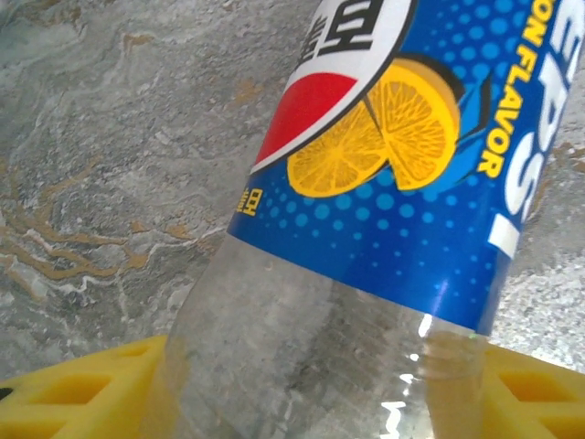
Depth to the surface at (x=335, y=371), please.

Maybe 5.1 centimeters.

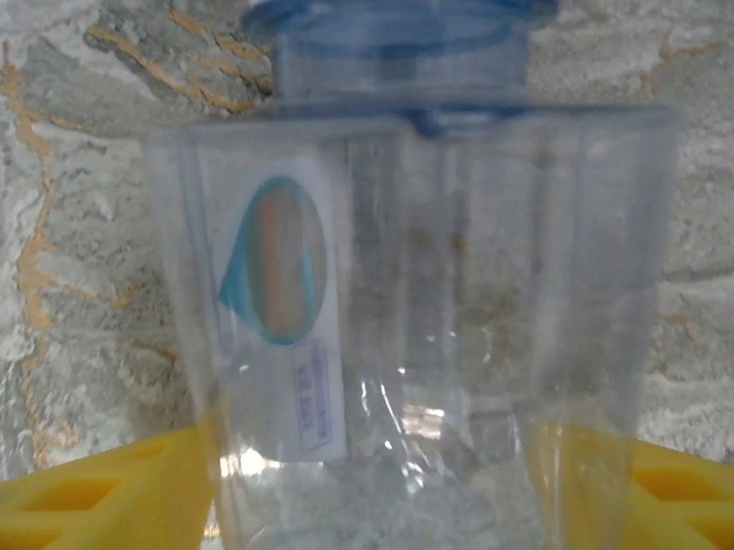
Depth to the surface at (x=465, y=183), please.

Maybe 8.3 centimeters.

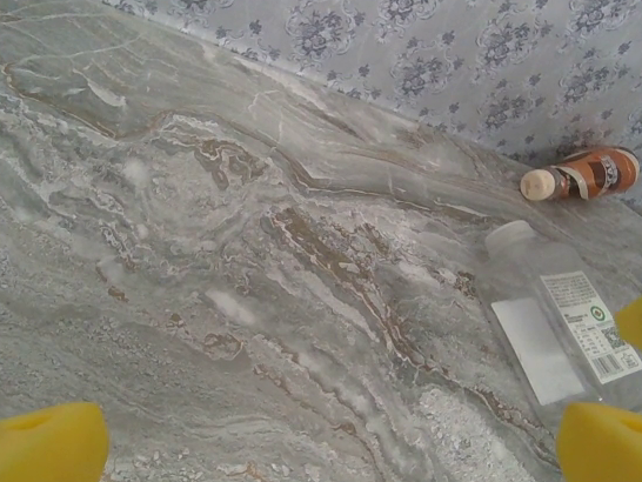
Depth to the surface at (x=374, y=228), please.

Maybe 37.0 centimeters.

